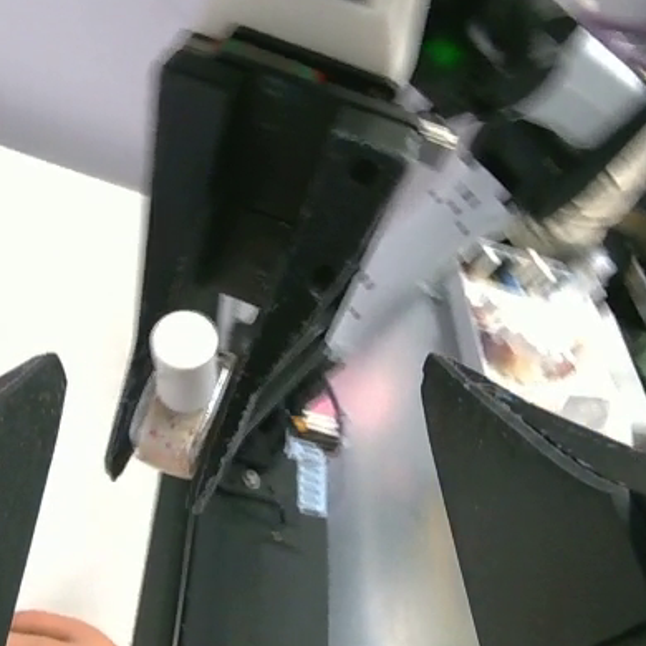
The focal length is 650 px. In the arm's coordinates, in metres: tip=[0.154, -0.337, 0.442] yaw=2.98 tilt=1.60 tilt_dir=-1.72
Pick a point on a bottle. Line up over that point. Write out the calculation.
Bottle: at (176, 391)
Going straight down, the gripper lands at: (176, 460)
Offset right in the picture ~ -0.008 m
Offset up in the picture ~ 0.008 m
Picture right, in the arm's axes = (cos(yaw), sin(yaw)) = (cos(2.98), sin(2.98)) = (-0.987, 0.161)
Picture up, in the arm's axes = (-sin(yaw), cos(yaw)) = (-0.161, -0.987)
Move = offset right * picture right + offset up * picture up = -0.008 * (-0.987, 0.161) + 0.008 * (-0.161, -0.987) = (0.007, -0.009) m
New position = tip + move = (0.154, -0.337) + (0.007, -0.009) = (0.161, -0.346) m
Distance to move = sqrt(0.007**2 + (-0.009)**2) = 0.011 m
Lined up before moving (within 0.02 m)? 0.011 < 0.02, so yes
